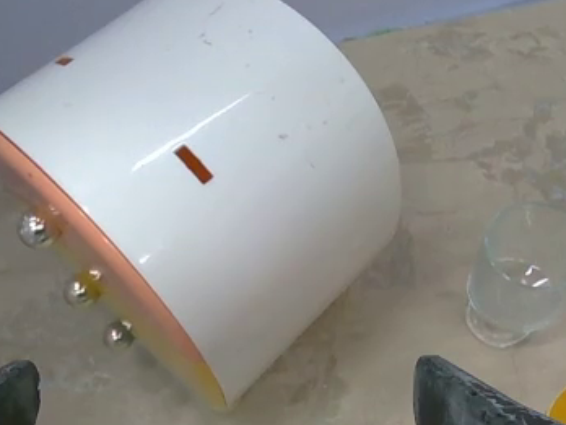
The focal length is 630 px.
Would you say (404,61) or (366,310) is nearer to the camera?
(366,310)

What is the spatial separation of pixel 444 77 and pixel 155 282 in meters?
0.458

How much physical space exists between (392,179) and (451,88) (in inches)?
11.83

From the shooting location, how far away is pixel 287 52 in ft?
1.143

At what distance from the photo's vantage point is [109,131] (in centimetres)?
31.7

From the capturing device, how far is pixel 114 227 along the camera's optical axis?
29.6cm

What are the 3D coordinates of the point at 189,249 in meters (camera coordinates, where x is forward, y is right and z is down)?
(0.309, -0.046, 0.019)

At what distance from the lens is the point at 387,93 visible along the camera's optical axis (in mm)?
656

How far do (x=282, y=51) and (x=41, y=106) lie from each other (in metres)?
0.130

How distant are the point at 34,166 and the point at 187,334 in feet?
0.364

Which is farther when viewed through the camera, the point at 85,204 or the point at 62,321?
the point at 62,321

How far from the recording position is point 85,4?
0.625 meters

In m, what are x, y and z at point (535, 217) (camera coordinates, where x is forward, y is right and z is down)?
(0.441, 0.173, 0.004)

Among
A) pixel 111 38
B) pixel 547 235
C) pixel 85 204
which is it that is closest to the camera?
pixel 85 204

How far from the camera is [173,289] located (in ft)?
0.999

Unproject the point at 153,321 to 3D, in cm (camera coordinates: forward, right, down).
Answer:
(32.0, -6.6, 5.6)

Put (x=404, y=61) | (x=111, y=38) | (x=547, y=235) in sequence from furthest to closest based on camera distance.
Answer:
(x=404, y=61) > (x=547, y=235) > (x=111, y=38)

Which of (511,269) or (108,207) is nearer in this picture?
(108,207)

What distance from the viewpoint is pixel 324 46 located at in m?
0.354

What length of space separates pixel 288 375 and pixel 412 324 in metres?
0.109

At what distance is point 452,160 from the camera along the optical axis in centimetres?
60.3

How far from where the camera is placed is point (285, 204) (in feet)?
1.108

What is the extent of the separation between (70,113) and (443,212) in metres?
0.357
